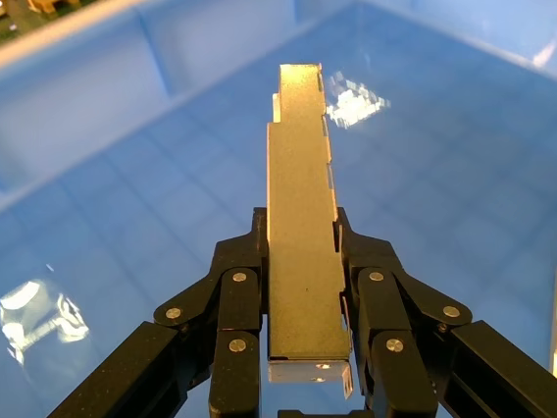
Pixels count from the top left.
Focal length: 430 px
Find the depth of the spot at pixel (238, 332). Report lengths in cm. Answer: It's roughly 9.7 cm from the lens.
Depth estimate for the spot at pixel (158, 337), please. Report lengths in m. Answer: 0.097 m.
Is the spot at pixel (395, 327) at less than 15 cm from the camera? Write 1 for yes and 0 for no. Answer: 1
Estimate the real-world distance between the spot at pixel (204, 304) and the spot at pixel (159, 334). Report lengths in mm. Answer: They're about 16 mm apart.
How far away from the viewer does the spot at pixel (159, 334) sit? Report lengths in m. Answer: Around 0.098 m.
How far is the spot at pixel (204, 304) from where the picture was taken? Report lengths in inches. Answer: Around 4.4 in.
